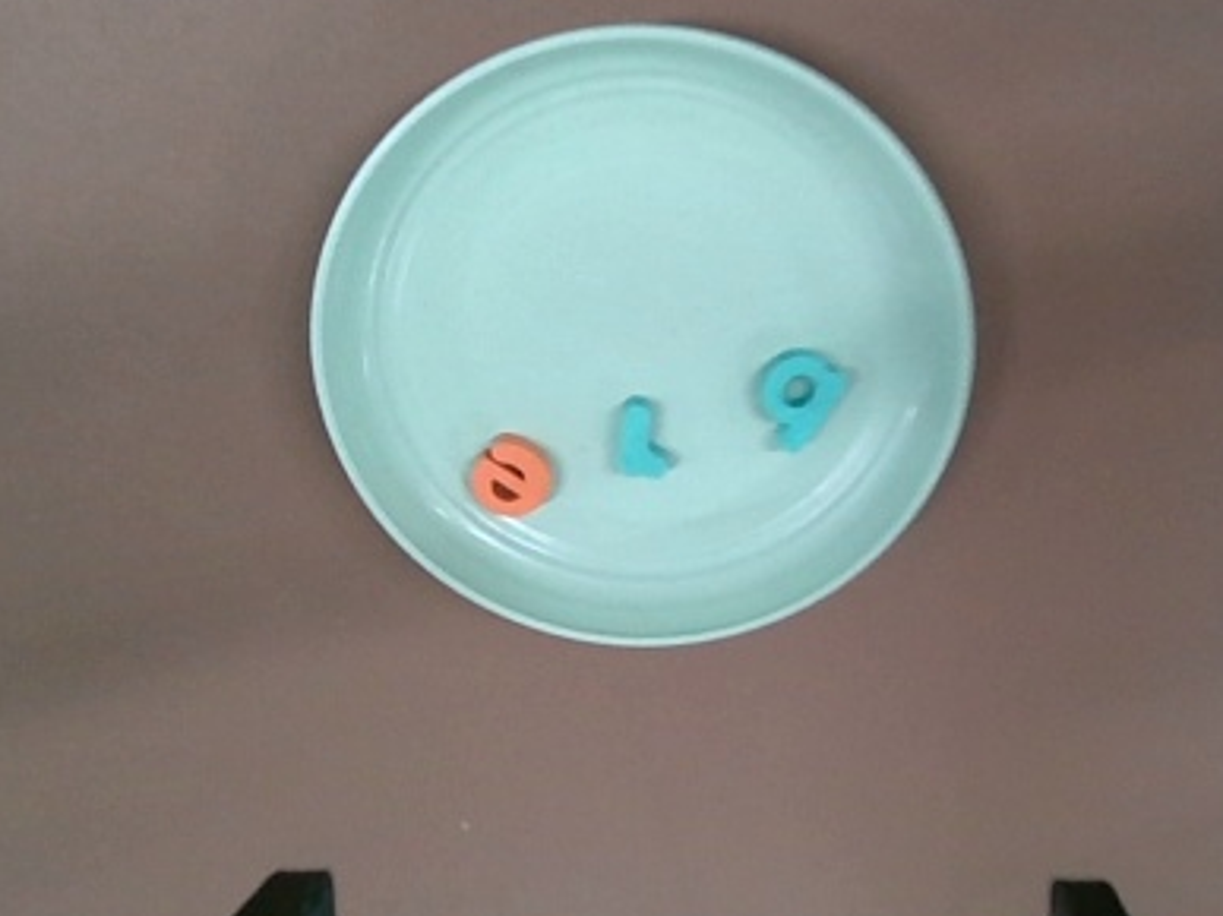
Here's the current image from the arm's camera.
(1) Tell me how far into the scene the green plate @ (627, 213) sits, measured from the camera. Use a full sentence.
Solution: The z-distance from the camera to the green plate @ (627, 213) is 37.2 centimetres.
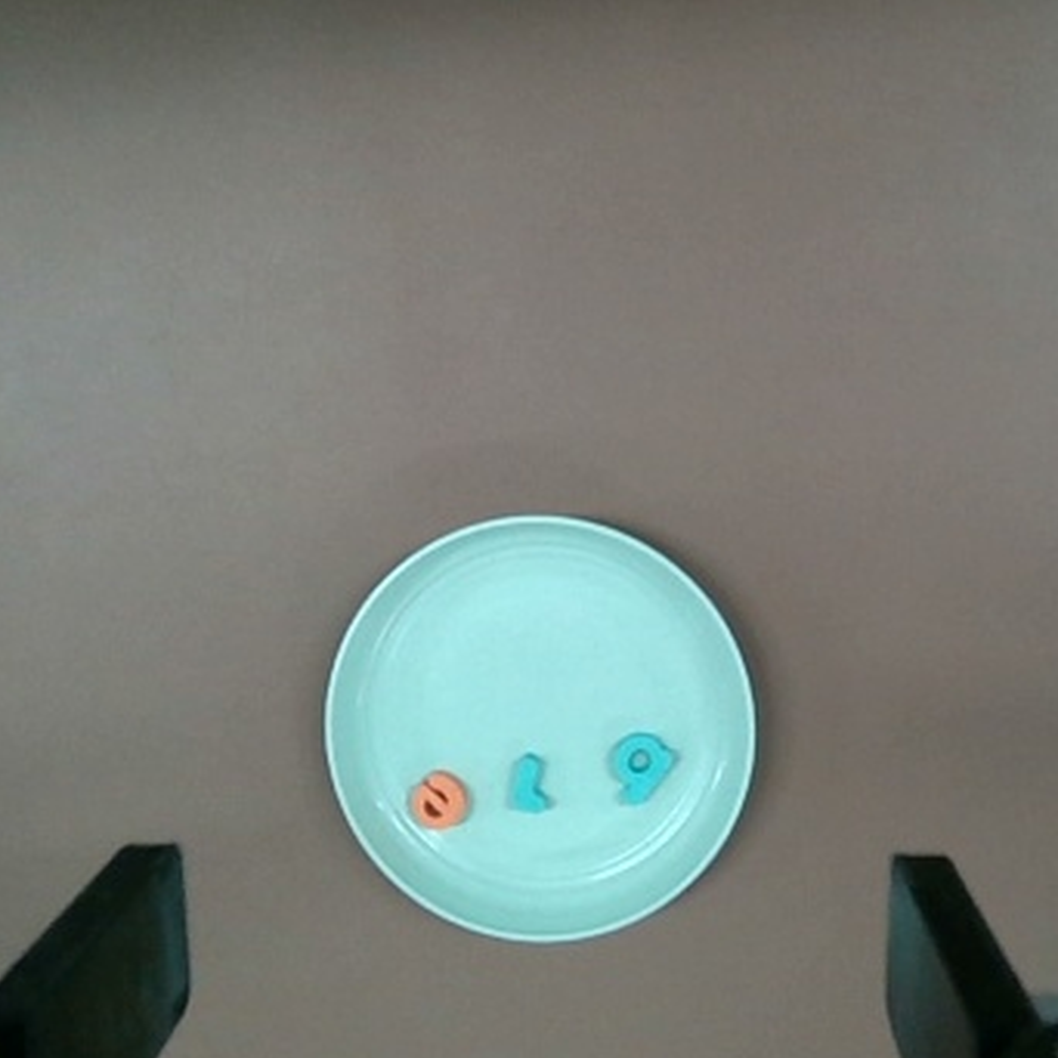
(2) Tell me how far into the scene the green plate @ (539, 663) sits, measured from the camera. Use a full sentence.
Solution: The z-distance from the camera to the green plate @ (539, 663) is 57.1 centimetres.
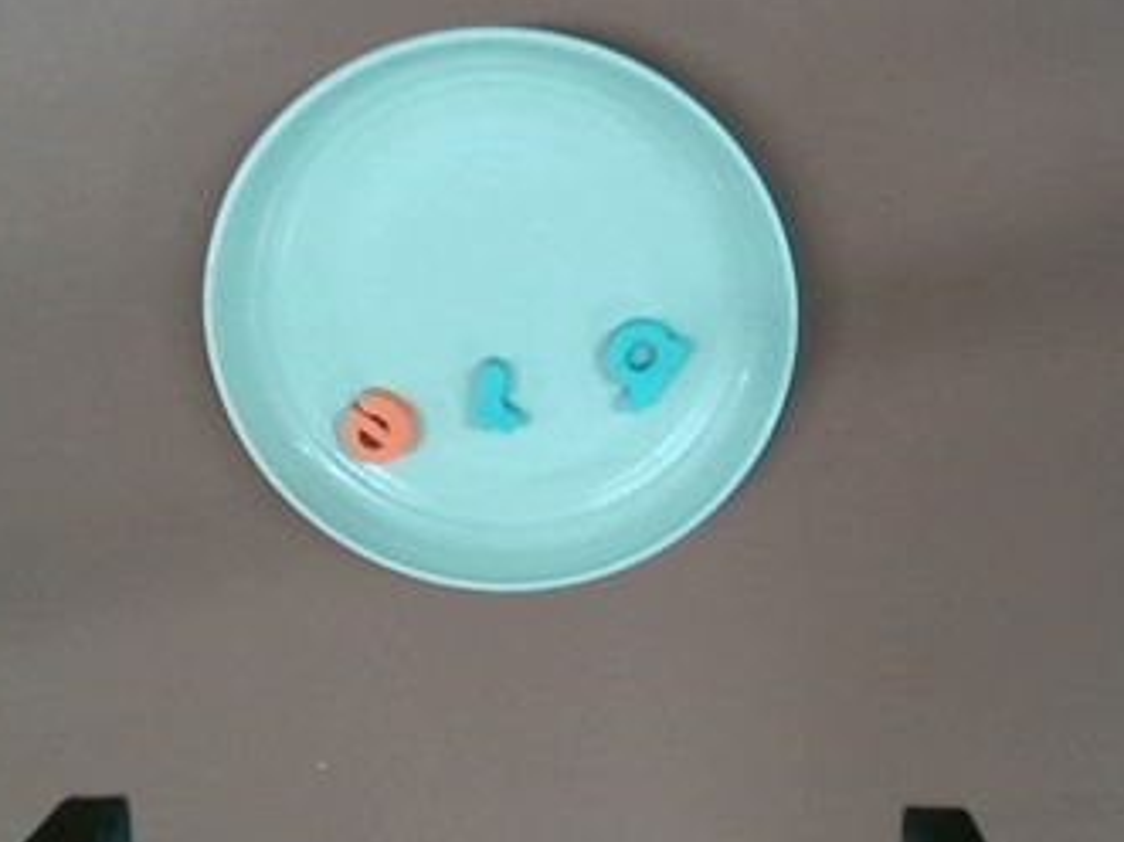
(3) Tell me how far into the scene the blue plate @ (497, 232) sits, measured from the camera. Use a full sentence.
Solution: The z-distance from the camera to the blue plate @ (497, 232) is 45.2 centimetres.
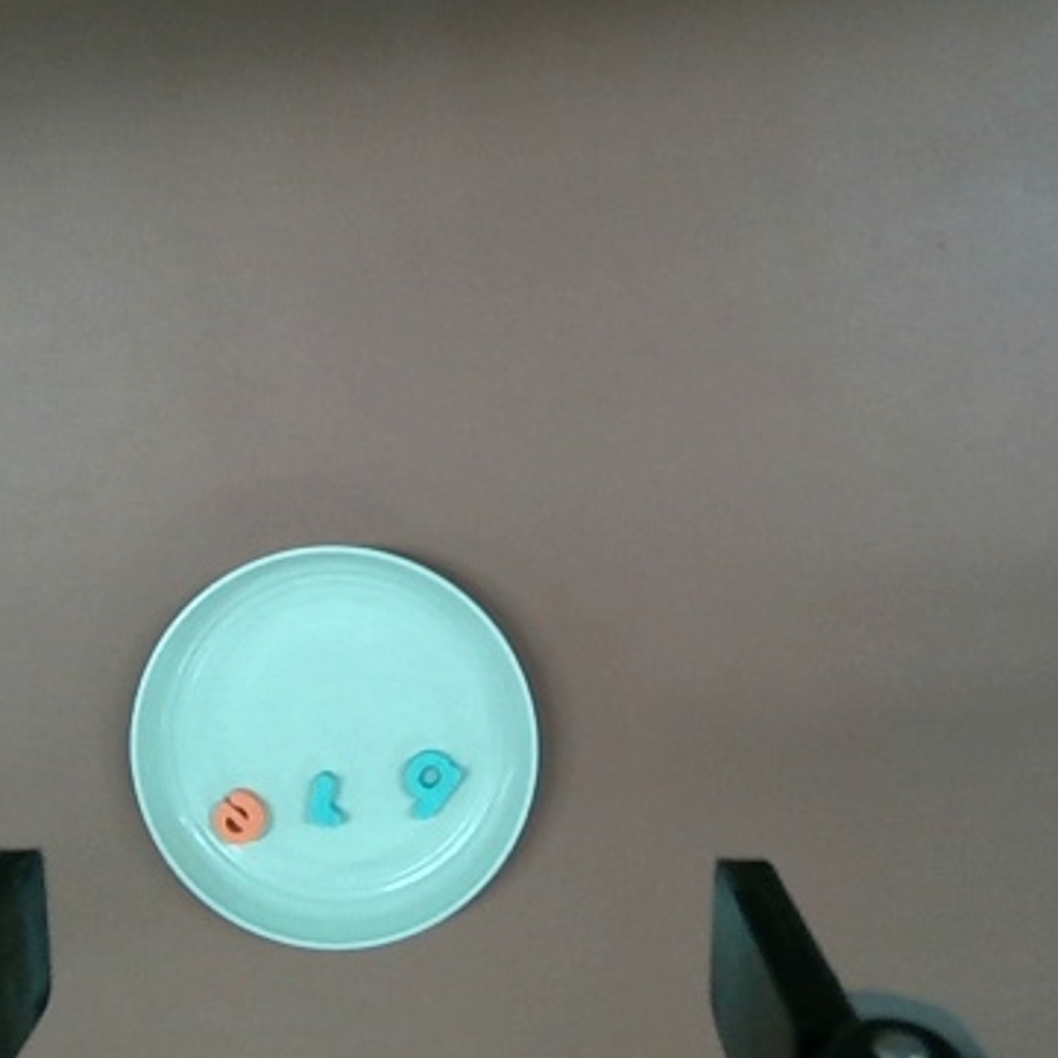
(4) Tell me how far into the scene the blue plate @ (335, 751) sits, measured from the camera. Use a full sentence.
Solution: The z-distance from the camera to the blue plate @ (335, 751) is 57.2 centimetres.
